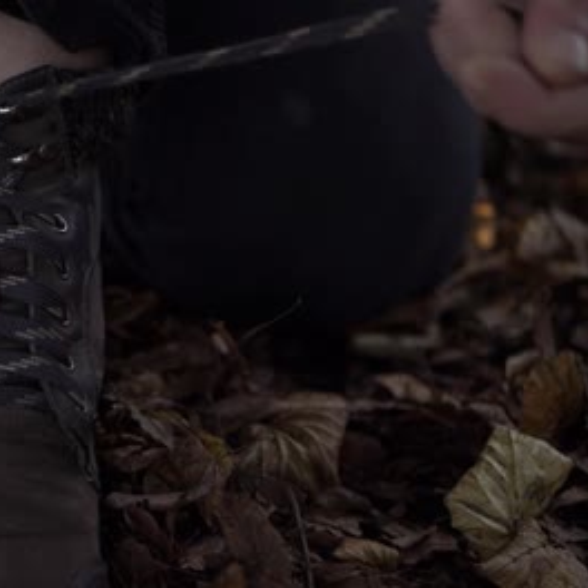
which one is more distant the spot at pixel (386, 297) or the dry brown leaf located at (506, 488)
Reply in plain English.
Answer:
Given the spot at pixel (386, 297) and the dry brown leaf located at (506, 488), the farther one from the lens is the spot at pixel (386, 297).
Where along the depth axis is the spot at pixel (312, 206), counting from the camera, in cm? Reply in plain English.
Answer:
The camera sees the spot at pixel (312, 206) at a depth of 105.2cm.
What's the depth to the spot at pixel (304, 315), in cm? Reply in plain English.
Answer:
The camera sees the spot at pixel (304, 315) at a depth of 107.8cm.
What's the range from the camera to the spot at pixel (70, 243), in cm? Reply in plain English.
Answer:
Seen from the camera, the spot at pixel (70, 243) lies at a depth of 85.6cm.
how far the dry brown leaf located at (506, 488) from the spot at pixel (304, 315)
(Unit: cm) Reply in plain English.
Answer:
The real-world distance between the dry brown leaf located at (506, 488) and the spot at pixel (304, 315) is approximately 26.2cm.
